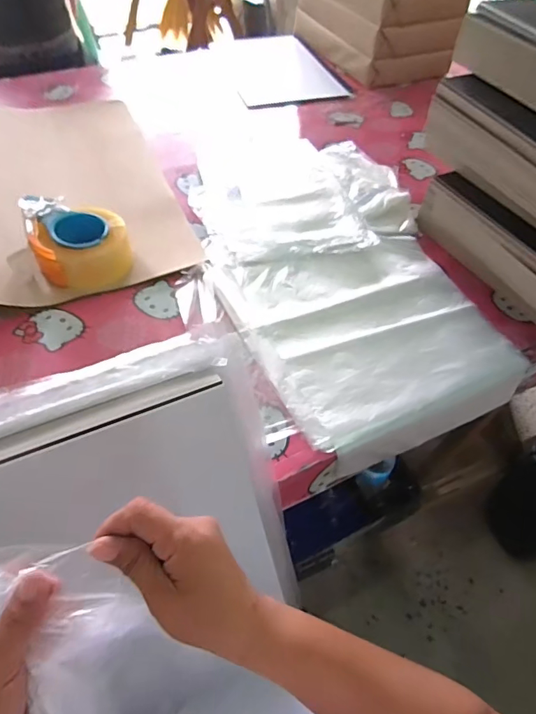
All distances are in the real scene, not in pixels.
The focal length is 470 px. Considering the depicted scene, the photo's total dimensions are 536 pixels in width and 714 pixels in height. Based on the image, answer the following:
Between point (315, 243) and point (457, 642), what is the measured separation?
1086 mm

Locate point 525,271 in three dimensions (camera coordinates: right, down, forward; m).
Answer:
(0.341, -0.111, 0.611)

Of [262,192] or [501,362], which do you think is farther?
[262,192]

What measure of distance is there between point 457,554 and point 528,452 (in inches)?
14.28

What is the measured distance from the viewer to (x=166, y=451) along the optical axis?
1.444ft

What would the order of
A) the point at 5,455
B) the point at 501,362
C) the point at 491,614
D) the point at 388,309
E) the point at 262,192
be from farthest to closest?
the point at 491,614, the point at 262,192, the point at 388,309, the point at 501,362, the point at 5,455

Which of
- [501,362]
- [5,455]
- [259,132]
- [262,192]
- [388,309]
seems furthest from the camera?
[259,132]

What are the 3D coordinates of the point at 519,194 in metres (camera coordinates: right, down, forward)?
(0.309, -0.194, 0.578)

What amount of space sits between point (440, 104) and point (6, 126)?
82.5 cm

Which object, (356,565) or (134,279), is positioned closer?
(134,279)

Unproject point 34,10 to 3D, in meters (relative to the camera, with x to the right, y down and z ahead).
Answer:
(-0.658, -0.973, 1.548)

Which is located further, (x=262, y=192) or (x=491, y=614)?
(x=491, y=614)

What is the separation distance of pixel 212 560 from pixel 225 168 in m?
0.796

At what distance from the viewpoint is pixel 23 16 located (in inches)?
61.50

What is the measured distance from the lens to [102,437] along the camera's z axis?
420mm

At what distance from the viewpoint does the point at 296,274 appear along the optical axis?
0.741 metres

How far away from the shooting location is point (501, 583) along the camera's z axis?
1.178m

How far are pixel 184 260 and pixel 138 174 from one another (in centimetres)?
26.9

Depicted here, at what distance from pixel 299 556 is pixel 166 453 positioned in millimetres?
671

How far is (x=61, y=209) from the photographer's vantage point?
2.465ft

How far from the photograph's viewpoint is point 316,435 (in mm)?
553

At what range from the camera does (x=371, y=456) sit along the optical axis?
0.585 m

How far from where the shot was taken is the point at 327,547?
1010mm
